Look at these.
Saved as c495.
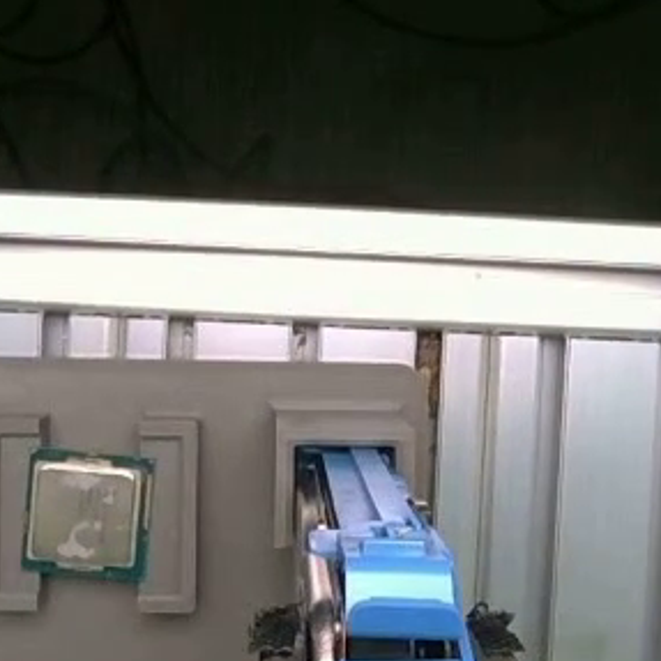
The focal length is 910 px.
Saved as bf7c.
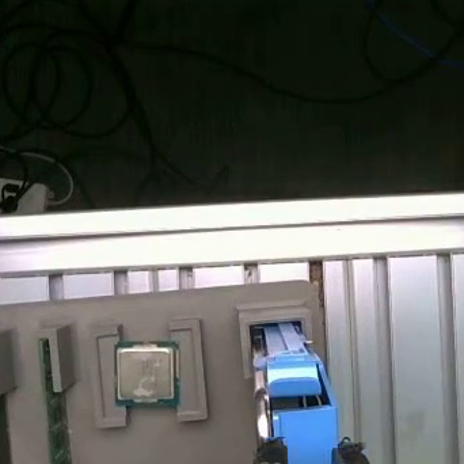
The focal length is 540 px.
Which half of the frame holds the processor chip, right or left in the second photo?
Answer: left
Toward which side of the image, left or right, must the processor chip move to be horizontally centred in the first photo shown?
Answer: right
